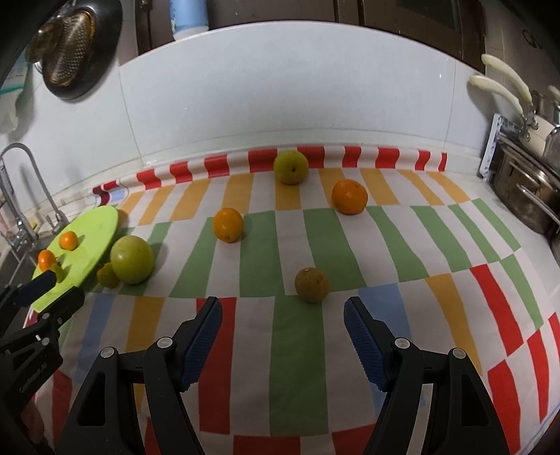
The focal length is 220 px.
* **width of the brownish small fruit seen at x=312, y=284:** 0.026 metres
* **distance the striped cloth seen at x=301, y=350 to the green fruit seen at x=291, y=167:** 0.221 metres
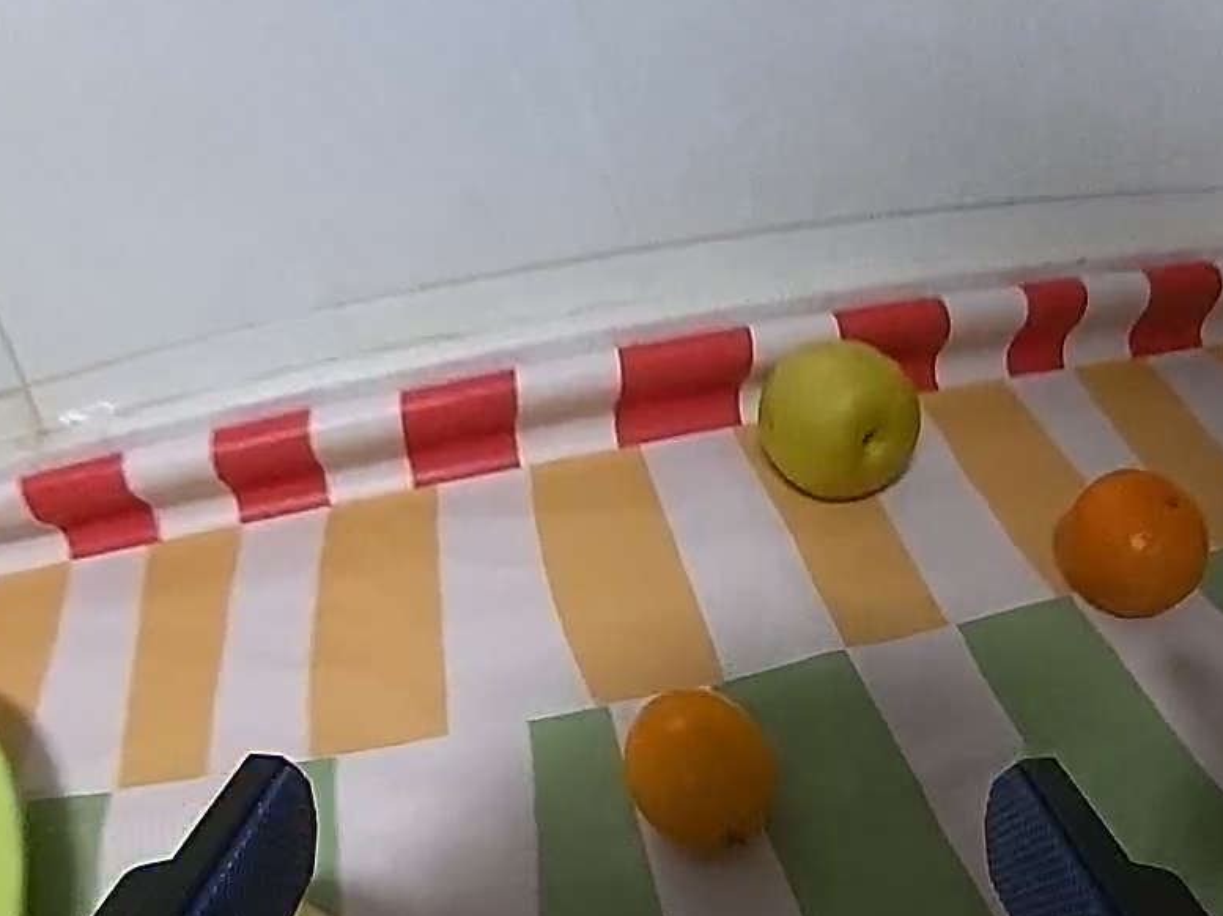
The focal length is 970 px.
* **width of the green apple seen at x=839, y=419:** 0.050 metres
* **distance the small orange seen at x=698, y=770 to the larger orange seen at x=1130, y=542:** 0.133 metres
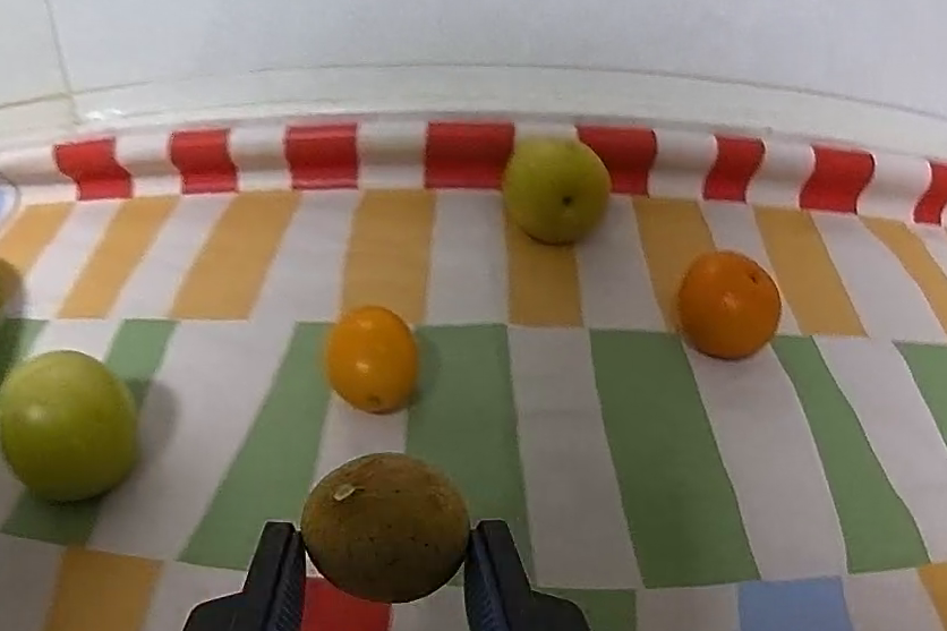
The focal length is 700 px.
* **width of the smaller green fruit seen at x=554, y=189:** 0.049 metres
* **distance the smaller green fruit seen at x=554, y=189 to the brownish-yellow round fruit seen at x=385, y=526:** 0.221 metres
